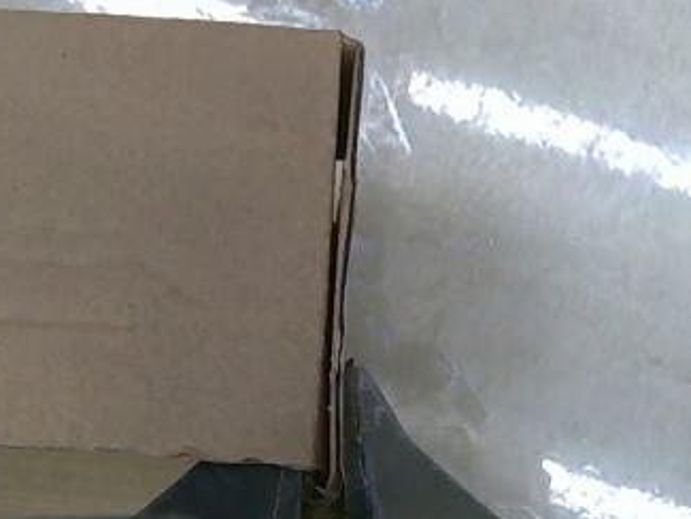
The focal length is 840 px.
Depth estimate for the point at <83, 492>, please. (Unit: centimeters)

19.8 cm.

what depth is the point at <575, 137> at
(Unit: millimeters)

229 mm.

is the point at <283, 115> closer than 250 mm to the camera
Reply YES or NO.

YES.

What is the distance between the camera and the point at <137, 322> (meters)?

0.102 m.

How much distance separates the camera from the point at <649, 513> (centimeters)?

23.7 cm.

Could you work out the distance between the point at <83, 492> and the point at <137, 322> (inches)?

4.5 in.

